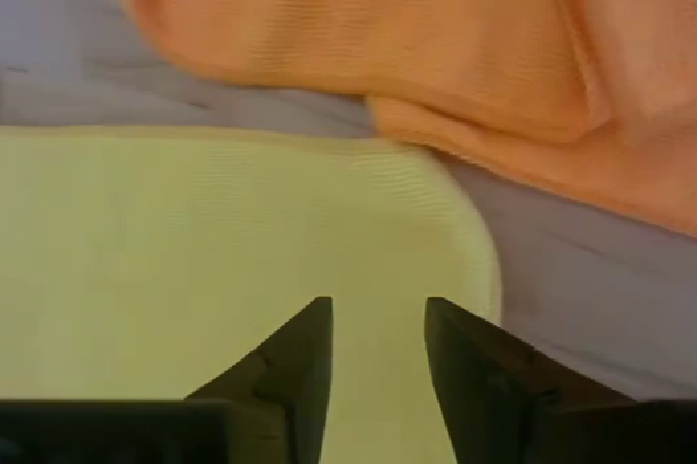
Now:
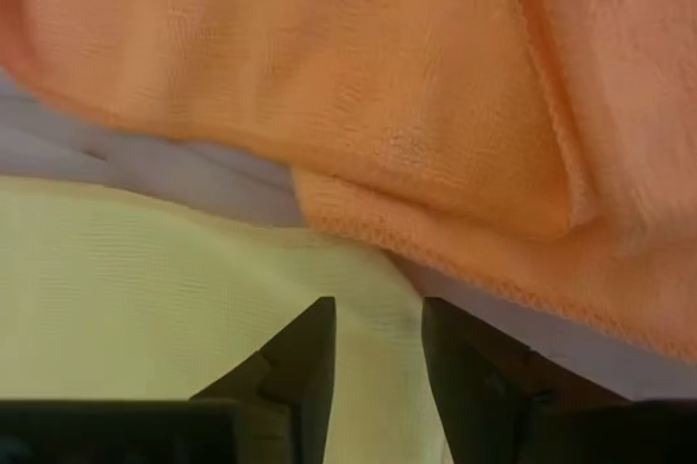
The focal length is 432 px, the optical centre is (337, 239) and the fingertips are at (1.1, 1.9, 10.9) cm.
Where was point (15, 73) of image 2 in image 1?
[150, 37]
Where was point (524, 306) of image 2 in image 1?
[551, 193]
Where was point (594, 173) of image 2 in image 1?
[607, 85]
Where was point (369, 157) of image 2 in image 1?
[429, 84]
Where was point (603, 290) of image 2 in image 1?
[617, 179]
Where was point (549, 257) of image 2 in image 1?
[571, 154]
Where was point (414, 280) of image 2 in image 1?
[463, 185]
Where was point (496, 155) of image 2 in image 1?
[530, 80]
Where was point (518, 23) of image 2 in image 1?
out of view
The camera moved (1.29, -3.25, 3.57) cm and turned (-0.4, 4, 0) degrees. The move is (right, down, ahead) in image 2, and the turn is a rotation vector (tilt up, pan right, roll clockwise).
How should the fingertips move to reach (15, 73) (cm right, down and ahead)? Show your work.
Same point in image 1: (150, 37)
Lens distortion: small
Without the rotation = (150, 37) rotated by (0.4, -4, 0) degrees = (112, 26)
Parallax in x = 112 - 15 = 97 px
Pixels from centre = 112 - 337 = -225 px
Depth = (focal length × move right - pixels from centre × move ahead) / parallax = (432 × 1.29 - (-225) × 3.57) / 97 = (557.28 - (-803.25)) / 97 = 1360.53 / 97 = 14.0 cm
Right of the camera ≈ -10.6 cm
Down from the camera ≈ -5.4 cm
From the fingertips = (right, down, depth) - fingertips = (-10.6, -5.4, 14.0) - (1.1, 1.9, 10.9) = (-11.7, -7.3, 3.1) cm
If I closed now, would that point be between the fingertips? no
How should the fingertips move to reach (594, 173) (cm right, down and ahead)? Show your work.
Same point in image 1: (607, 85)
Lens distortion: small
Without the rotation = (607, 85) rotated by (0.4, -4, 0) degrees = (567, 88)
Parallax in y = 88 - 173 = -85 px
Pixels from centre = 88 - 239 = -151 px
Depth = (focal length × move down - pixels from centre × move ahead) / parallax = (432 × (-3.25) - (-151) × 3.57) / (-85) = (-1404 - (-539.07)) / (-85) = -864.93 / (-85) = 10.2 cm
Right of the camera = (x - centre x) × depth / focal length = (594 - 337) × 10.2 / 432 = 6.1 cm
Down from the camera = (y - centre y) × depth / focal length = (173 - 239) × 10.2 / 432 = -1.6 cm
From the fingertips = (right, down, depth) - fingertips = (6.1, -1.6, 10.2) - (1.1, 1.9, 10.9) = (5.0, -3.5, -0.7) cm
If I closed now, would that point be between the fingertips? no
